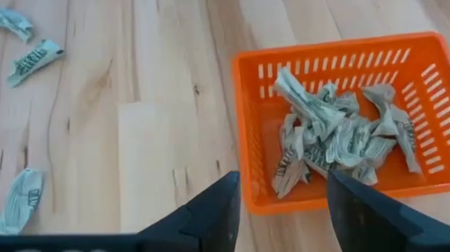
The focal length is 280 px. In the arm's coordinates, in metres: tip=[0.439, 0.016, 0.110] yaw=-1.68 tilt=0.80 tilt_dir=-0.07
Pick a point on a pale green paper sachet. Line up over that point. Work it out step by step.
Pale green paper sachet: at (6, 225)
Spot straight below the gripper: (284, 209)
Error right in the picture ≈ -0.204 m
Error up in the picture ≈ 0.000 m
Picture right, in the arm's axes = (cos(yaw), sin(yaw)) = (cos(-1.68), sin(-1.68)) = (-0.109, -0.994)
Picture up, in the arm's axes = (-sin(yaw), cos(yaw)) = (0.994, -0.109)
Move = error right * picture right + error up * picture up = -0.204 * (-0.109, -0.994) + 0.000 * (0.994, -0.109) = (0.022, 0.203) m
Goal = tip + move = (0.439, 0.016) + (0.022, 0.203) = (0.461, 0.219) m
Length of the move = sqrt(0.022^2 + 0.203^2) = 0.204 m
Lined up before the move (within 0.02 m)? 0.204 >= 0.02, so no
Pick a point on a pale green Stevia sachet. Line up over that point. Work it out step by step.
Pale green Stevia sachet: at (46, 51)
Spot straight below the gripper: (284, 209)
Error right in the picture ≈ -0.220 m
Error up in the picture ≈ 0.158 m
Picture right, in the arm's axes = (cos(yaw), sin(yaw)) = (cos(-1.68), sin(-1.68)) = (-0.109, -0.994)
Picture up, in the arm's axes = (-sin(yaw), cos(yaw)) = (0.994, -0.109)
Move = error right * picture right + error up * picture up = -0.220 * (-0.109, -0.994) + 0.158 * (0.994, -0.109) = (0.181, 0.201) m
Goal = tip + move = (0.439, 0.016) + (0.181, 0.201) = (0.620, 0.217) m
Length of the move = sqrt(0.181^2 + 0.201^2) = 0.270 m
Lined up before the move (within 0.02 m)? 0.270 >= 0.02, so no
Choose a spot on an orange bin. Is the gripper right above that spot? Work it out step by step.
Orange bin: at (405, 60)
Spot straight below the gripper: (284, 209)
Error right in the picture ≈ 0.101 m
Error up in the picture ≈ 0.117 m
Picture right, in the arm's axes = (cos(yaw), sin(yaw)) = (cos(-1.68), sin(-1.68)) = (-0.109, -0.994)
Picture up, in the arm's axes = (-sin(yaw), cos(yaw)) = (0.994, -0.109)
Move = error right * picture right + error up * picture up = 0.101 * (-0.109, -0.994) + 0.117 * (0.994, -0.109) = (0.105, -0.113) m
Goal = tip + move = (0.439, 0.016) + (0.105, -0.113) = (0.544, -0.097) m
Length of the move = sqrt(0.105^2 + (-0.113)^2) = 0.154 m
Lined up (within 0.02 m)? 0.154 >= 0.02, so no
